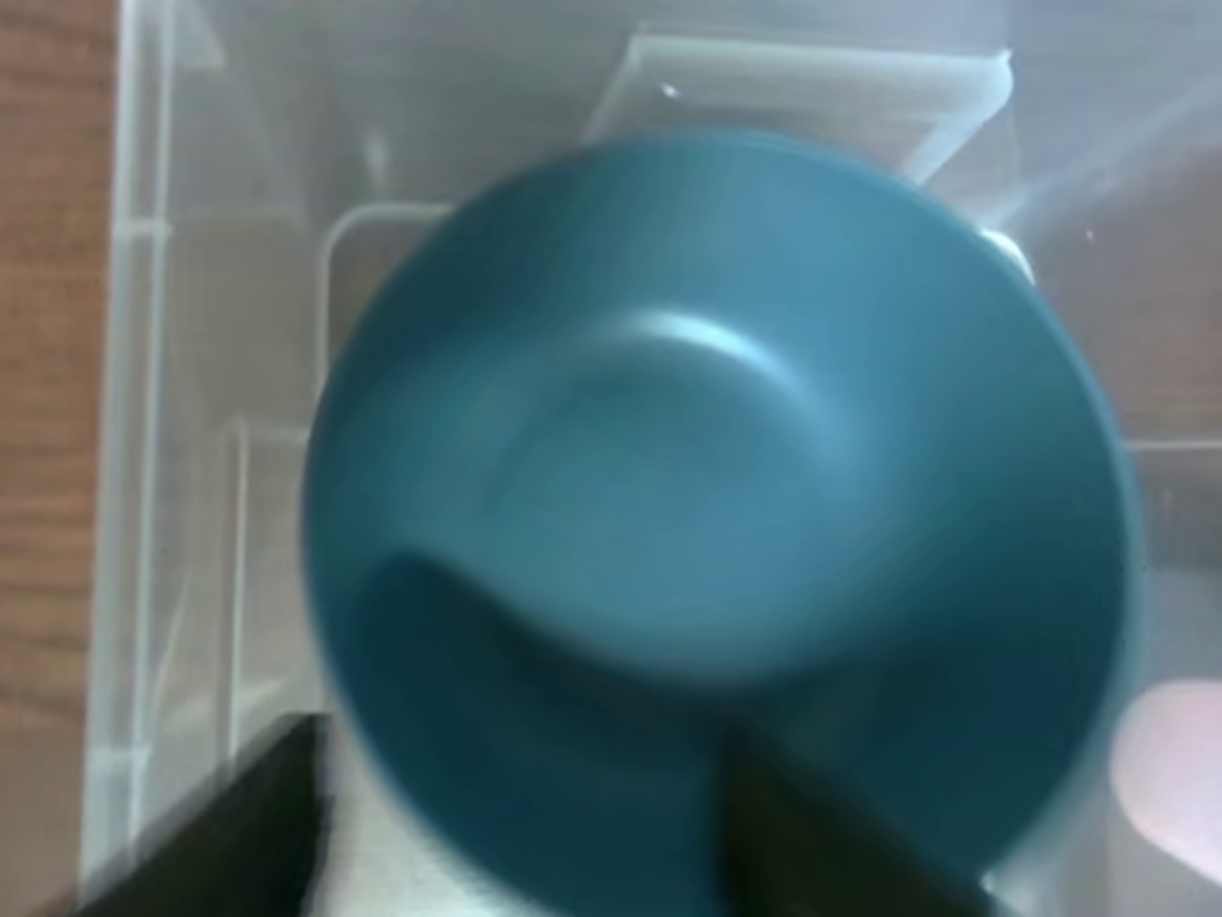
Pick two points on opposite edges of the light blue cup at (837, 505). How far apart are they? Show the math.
Real size ~ 17.2 cm
Endpoints: (309, 574), (1124, 468)
Size in the image = sqrt((1124 - 309)**2 + (574 - 468)**2) = 822 px
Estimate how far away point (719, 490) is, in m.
0.224
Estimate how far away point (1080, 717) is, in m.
0.170
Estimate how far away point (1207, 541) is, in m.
0.288
